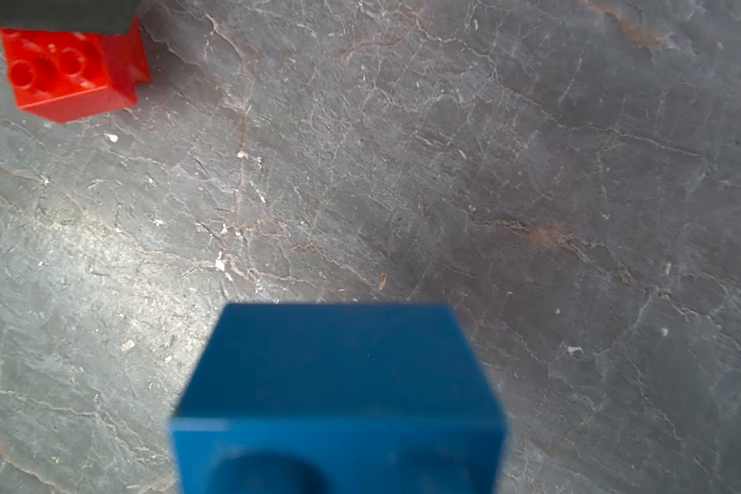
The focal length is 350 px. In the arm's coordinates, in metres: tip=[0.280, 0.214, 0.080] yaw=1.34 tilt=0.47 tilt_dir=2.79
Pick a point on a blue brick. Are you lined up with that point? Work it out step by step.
Blue brick: at (402, 434)
Spot straight below the gripper: (323, 334)
Gap right in the picture: about 0.008 m
Gap up in the picture: about 0.019 m (measured in the arm's xy plane; from this camera angle, the point appears below the landing spot)
Picture right, in the arm's axes = (cos(yaw), sin(yaw)) = (cos(1.34), sin(1.34)) = (0.229, 0.973)
Picture up, in the arm's axes = (-sin(yaw), cos(yaw)) = (-0.973, 0.229)
Move = gap right * picture right + gap up * picture up = 0.008 * (0.229, 0.973) + 0.019 * (-0.973, 0.229) = (-0.017, 0.012) m
Target = tip + move = (0.280, 0.214) + (-0.017, 0.012) = (0.263, 0.226) m
Distance to move = sqrt((-0.017)^2 + 0.012^2) = 0.021 m
Lined up (within 0.02 m)? 0.021 >= 0.02, so no
